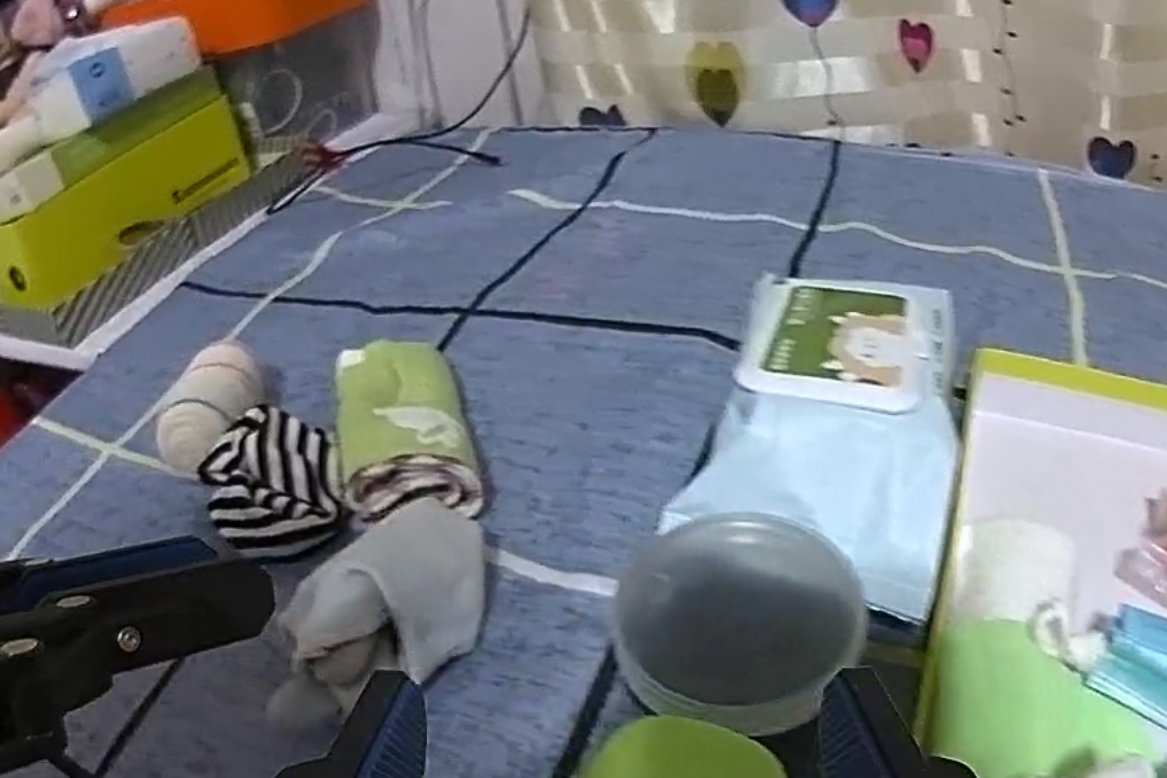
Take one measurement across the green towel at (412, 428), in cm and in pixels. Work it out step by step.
Actual span ≈ 5.6 cm
Edges: (338, 432), (466, 426)
Span in the image = √((466 − 338)² + (432 − 426)²) = 128 px
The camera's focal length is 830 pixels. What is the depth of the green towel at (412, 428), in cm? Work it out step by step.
Distance from the camera = focal length × actual span / span in the image = 830 × 5.6 / 128 = 36.3 cm
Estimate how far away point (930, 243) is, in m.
0.48
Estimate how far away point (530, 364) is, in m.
0.42
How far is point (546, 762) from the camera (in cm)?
25.4
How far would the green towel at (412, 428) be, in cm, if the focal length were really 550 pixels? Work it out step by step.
Distance from the camera = focal length × actual span / span in the image = 550 × 5.6 / 128 = 24.1 cm
